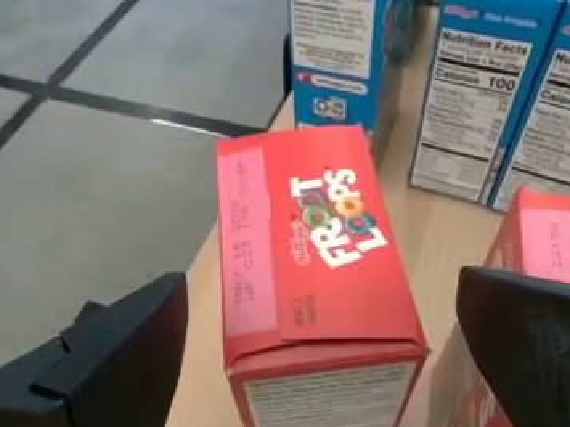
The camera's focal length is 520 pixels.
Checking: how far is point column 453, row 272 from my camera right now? 25.7 centimeters.
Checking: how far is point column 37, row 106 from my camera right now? 187.7 centimeters.
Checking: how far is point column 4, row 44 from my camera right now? 215.4 centimeters.
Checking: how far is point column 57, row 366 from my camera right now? 6.6 centimeters.
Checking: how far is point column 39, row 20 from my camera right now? 226.4 centimeters.
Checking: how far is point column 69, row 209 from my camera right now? 156.4 centimeters.
